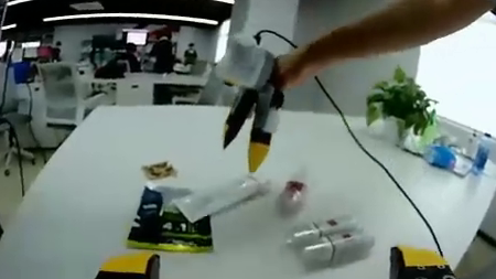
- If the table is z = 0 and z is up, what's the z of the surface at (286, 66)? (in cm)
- Approx. 23.3 centimeters.
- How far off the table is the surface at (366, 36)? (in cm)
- Approx. 30.3 centimeters.
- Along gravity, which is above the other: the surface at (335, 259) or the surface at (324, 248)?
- The surface at (324, 248).
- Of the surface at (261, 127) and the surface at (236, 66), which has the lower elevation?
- The surface at (261, 127).
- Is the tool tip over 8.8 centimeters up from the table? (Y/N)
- Y.
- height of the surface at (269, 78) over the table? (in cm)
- Approx. 21.2 centimeters.
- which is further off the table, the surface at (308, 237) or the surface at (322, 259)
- The surface at (308, 237).
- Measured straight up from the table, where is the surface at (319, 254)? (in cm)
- Approx. 1.6 centimeters.
